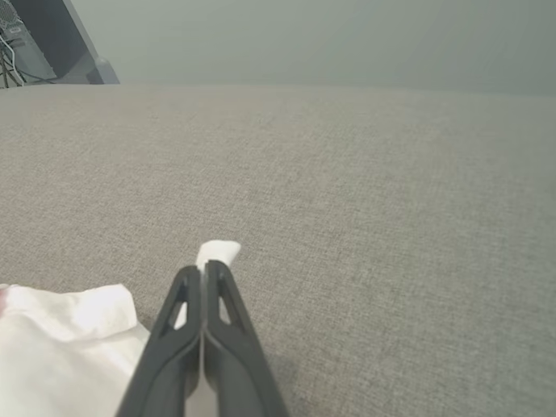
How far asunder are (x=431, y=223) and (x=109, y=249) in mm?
181

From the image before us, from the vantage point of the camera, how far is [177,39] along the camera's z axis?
656 mm

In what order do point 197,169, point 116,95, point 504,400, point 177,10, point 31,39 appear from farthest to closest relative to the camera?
point 31,39 → point 177,10 → point 116,95 → point 197,169 → point 504,400

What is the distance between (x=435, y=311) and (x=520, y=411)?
0.144 ft

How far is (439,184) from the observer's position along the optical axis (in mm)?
239

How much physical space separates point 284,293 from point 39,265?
0.530 feet

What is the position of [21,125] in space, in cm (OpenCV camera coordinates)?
(-29.2, -9.6, 40.6)

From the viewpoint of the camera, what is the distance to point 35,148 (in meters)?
0.35

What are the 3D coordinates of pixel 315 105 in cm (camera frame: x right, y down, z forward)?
(2.8, -8.1, 32.3)

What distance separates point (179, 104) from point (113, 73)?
505mm

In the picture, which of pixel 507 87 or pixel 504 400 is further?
pixel 507 87

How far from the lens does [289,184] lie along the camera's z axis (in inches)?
9.92

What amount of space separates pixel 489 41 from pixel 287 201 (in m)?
0.39

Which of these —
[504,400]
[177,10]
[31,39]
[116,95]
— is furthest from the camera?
[31,39]

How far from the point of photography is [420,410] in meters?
0.16

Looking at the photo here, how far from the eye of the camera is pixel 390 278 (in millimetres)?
197

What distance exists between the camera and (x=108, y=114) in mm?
379

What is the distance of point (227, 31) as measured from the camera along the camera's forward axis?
0.61 m

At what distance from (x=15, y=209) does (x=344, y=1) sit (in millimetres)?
457

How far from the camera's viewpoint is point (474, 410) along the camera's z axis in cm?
15.7

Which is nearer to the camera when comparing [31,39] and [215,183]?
[215,183]

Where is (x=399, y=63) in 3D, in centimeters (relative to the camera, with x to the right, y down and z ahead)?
(15.5, -19.0, 55.5)

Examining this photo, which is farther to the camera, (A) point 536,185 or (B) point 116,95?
(B) point 116,95
